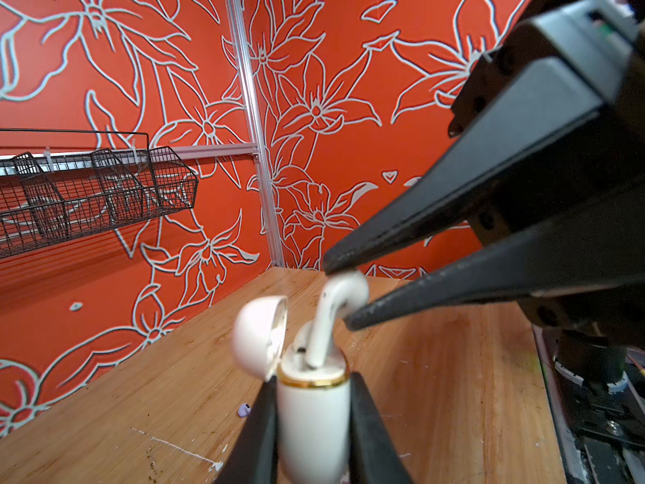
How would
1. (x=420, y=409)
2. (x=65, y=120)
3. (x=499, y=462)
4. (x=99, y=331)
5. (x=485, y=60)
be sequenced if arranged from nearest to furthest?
(x=485, y=60) → (x=499, y=462) → (x=420, y=409) → (x=65, y=120) → (x=99, y=331)

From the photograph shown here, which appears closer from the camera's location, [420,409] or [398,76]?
[420,409]

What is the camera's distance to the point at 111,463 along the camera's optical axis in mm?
357

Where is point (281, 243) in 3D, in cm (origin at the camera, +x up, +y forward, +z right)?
(0.0, 101.0, -15.3)

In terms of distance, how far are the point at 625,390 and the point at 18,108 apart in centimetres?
96.8

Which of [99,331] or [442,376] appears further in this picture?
[99,331]

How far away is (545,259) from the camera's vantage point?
0.067 m

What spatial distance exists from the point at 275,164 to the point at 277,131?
4.03 inches

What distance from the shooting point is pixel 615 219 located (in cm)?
6.4

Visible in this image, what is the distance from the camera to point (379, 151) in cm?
74.3

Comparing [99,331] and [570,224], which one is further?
[99,331]

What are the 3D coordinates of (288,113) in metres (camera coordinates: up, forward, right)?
(0.382, 0.840, -0.110)

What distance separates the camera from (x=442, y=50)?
1.999 feet

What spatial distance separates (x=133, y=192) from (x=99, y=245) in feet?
0.408

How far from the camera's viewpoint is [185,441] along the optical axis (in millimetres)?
372

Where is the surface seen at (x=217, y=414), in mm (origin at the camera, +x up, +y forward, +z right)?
(-240, 407, -159)

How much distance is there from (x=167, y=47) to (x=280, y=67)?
12.23 inches

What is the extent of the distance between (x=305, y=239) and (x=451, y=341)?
1.876 feet

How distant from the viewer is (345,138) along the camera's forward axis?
2.545 feet

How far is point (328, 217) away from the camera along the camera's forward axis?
2.891 feet

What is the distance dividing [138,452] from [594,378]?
23.79 inches

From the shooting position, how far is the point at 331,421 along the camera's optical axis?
73mm

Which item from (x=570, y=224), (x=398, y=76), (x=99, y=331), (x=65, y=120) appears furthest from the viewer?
(x=398, y=76)
